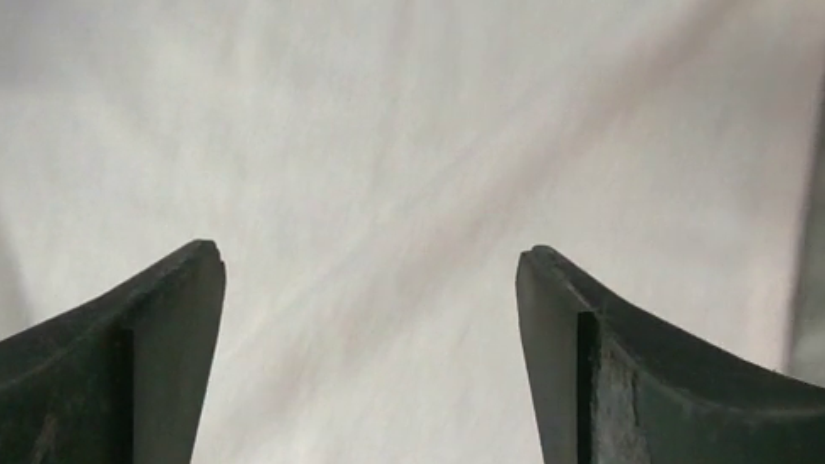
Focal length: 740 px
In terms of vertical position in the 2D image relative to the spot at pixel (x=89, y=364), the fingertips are further up.
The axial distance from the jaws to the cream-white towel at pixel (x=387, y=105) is 14.6 cm.
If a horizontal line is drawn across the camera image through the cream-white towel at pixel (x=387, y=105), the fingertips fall below it.
